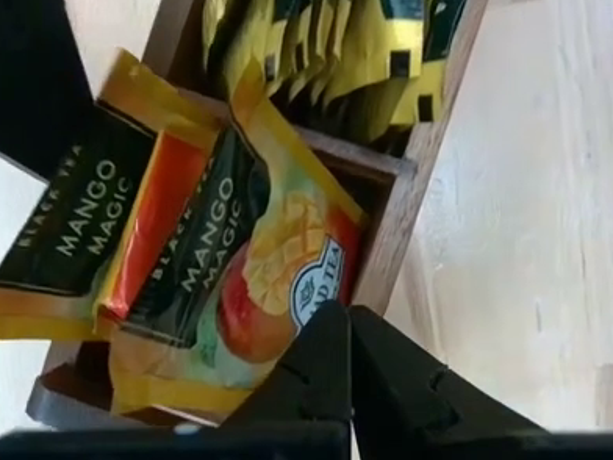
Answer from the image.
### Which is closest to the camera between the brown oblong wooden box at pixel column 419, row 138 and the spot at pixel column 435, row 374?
the spot at pixel column 435, row 374

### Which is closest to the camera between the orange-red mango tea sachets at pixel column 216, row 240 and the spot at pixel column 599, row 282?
the orange-red mango tea sachets at pixel column 216, row 240

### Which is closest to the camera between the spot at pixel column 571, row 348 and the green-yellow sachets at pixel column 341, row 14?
the green-yellow sachets at pixel column 341, row 14

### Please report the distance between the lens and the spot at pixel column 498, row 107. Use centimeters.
17.2 cm

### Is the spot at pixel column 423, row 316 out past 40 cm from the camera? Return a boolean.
false

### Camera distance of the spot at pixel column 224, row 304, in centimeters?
11.2 cm

